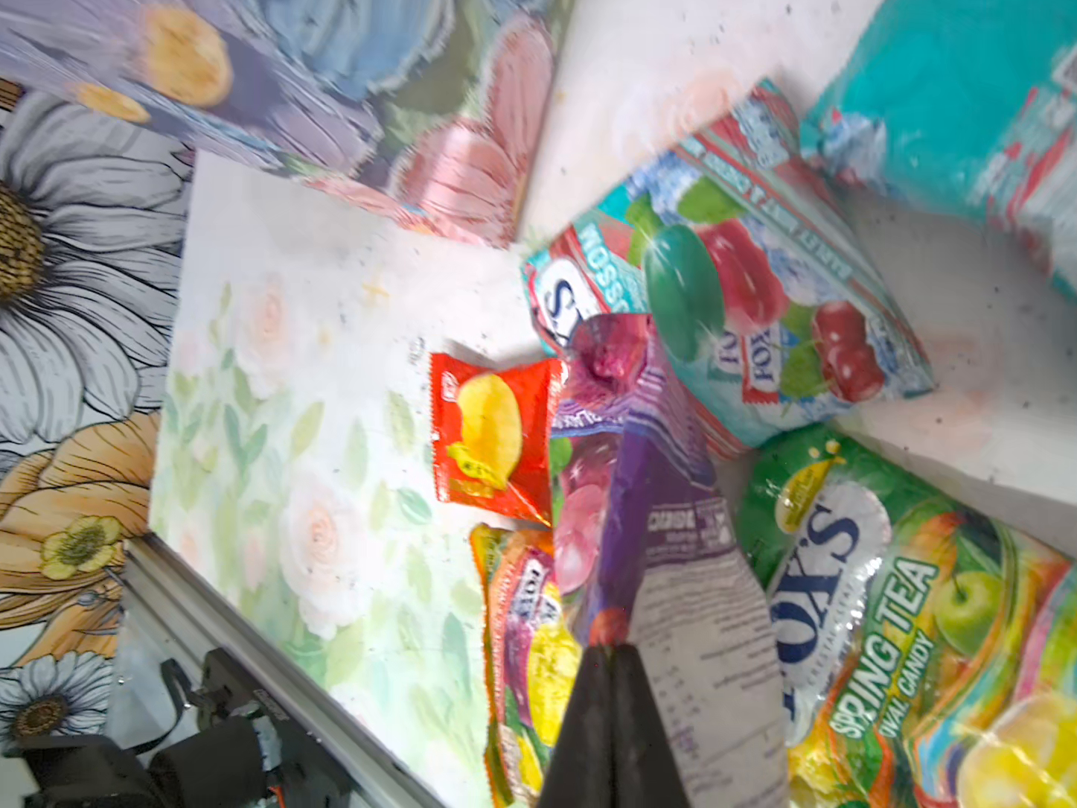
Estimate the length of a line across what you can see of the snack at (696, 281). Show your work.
Actual size ≈ 11.5 cm
Endpoints: (637, 171), (779, 432)
Size in pixels = sqrt((779 - 637)^2 + (432 - 171)^2) = 297 px
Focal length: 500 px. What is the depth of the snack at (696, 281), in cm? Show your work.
Distance = focal length * actual size / size in pixels = 500 * 11.5 / 297 = 19.4 cm
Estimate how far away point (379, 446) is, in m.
0.34
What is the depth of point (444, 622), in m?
0.30
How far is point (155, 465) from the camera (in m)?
0.53
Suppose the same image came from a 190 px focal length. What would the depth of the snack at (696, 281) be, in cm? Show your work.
Distance = focal length * actual size / size in pixels = 190 * 11.5 / 297 = 7.4 cm
